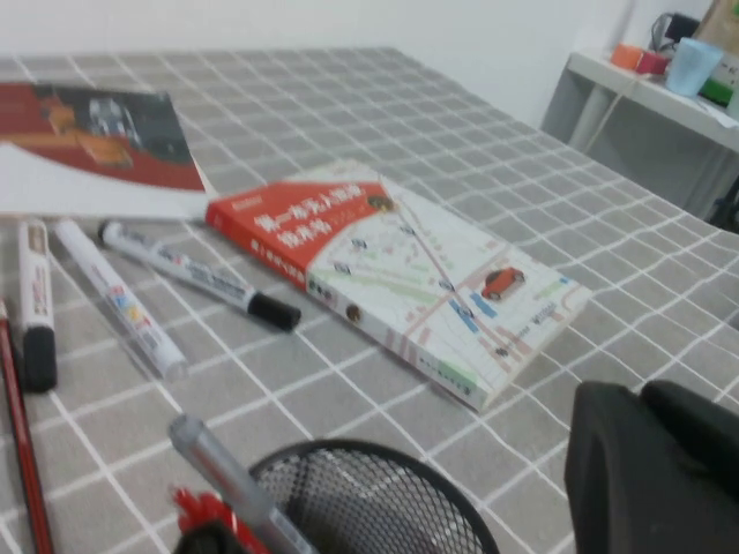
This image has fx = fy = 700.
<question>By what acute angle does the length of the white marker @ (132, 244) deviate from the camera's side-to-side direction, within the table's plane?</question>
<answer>22 degrees.</answer>
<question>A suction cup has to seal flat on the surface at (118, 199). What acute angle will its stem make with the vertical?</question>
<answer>1 degree.</answer>
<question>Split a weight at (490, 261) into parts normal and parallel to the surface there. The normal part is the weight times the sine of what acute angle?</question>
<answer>89 degrees.</answer>
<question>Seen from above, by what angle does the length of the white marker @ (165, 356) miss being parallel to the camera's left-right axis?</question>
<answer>49 degrees.</answer>
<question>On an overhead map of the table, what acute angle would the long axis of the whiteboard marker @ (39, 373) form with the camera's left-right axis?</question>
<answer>67 degrees.</answer>
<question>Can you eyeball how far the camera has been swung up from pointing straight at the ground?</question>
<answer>58 degrees.</answer>
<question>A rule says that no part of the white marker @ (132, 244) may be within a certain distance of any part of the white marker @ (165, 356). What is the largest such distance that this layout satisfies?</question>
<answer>0.5 in.</answer>
